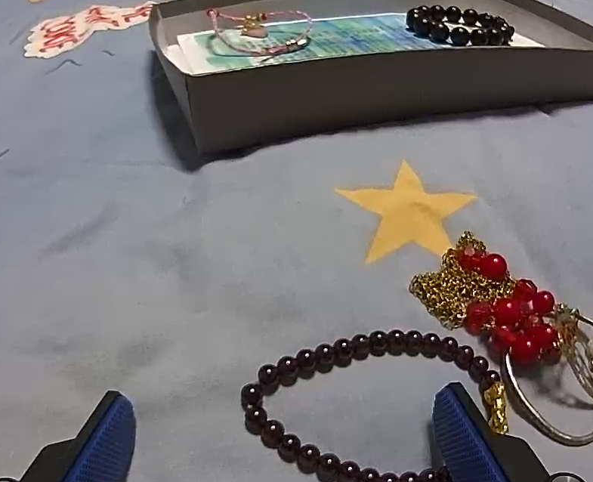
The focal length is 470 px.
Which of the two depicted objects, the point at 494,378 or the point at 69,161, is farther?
the point at 69,161

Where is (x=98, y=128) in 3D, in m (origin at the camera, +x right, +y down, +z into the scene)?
(-0.103, -0.060, 0.223)

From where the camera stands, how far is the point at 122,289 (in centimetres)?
13.6

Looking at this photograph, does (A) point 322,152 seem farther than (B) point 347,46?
No

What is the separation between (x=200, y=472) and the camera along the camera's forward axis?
0.339ft

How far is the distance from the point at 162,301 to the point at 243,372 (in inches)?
1.33

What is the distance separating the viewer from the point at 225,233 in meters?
0.154

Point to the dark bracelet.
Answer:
(347, 411)

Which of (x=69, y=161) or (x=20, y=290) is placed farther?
(x=69, y=161)

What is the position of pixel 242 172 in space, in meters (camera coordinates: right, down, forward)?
(-0.021, -0.027, 0.178)

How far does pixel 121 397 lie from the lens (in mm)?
104

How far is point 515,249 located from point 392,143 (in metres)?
0.069

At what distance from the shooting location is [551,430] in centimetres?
11.5

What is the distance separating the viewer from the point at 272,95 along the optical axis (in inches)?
7.16

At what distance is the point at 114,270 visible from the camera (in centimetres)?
14.0

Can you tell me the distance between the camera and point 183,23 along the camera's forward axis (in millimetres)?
317

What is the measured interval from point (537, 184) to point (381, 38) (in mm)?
184

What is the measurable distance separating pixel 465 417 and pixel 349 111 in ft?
0.466
